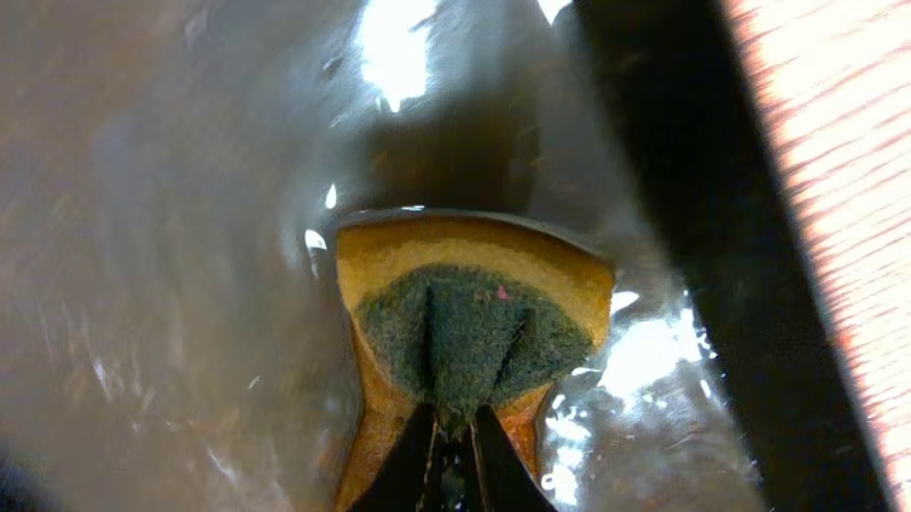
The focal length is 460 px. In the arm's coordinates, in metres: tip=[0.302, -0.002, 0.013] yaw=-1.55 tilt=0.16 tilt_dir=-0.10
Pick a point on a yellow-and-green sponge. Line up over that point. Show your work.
Yellow-and-green sponge: pixel (470, 307)
Going straight down, the gripper lands at: (449, 379)
Offset right in the picture ≈ 0.004 m
Offset up in the picture ≈ 0.024 m
Picture right, in the arm's axes = (cos(yaw), sin(yaw)) = (cos(-1.55), sin(-1.55)) = (0.021, -1.000)
Picture up, in the arm's axes = (-sin(yaw), cos(yaw)) = (1.000, 0.021)
Move = offset right × picture right + offset up × picture up = 0.004 × (0.021, -1.000) + 0.024 × (1.000, 0.021) = (0.024, -0.003) m
Goal = tip + move = (0.302, -0.002) + (0.024, -0.003) = (0.326, -0.005) m
Length of the move = √(0.024² + (-0.003)²) = 0.024 m
Lined up already (within 0.02 m)? 0.024 ≥ 0.02, so no
